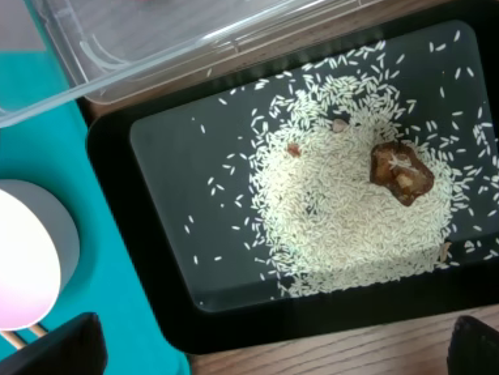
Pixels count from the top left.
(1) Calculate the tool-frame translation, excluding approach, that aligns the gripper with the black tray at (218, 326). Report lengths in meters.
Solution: It's 0.046 m left and 0.173 m down.
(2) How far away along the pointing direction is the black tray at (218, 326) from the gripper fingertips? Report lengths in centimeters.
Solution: Something like 18.8 cm.
